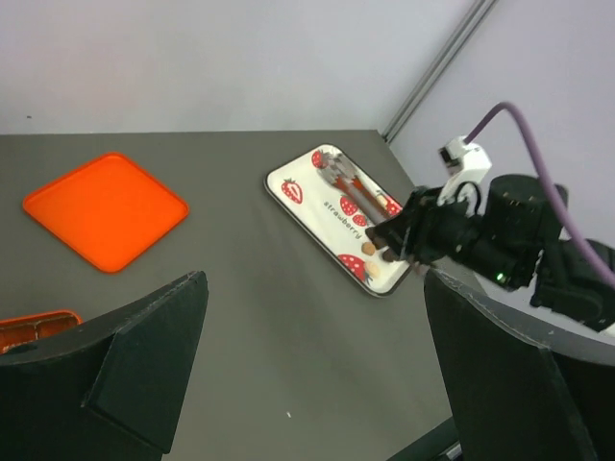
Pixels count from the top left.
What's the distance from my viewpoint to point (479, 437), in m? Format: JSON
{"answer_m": 0.100}

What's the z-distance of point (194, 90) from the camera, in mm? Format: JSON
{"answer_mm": 710}

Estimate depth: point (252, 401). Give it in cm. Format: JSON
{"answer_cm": 53.8}

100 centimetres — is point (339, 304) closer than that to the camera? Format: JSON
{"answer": true}

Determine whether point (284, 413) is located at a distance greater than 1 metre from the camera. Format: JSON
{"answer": false}

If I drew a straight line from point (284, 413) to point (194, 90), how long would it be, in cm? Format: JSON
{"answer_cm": 58.8}

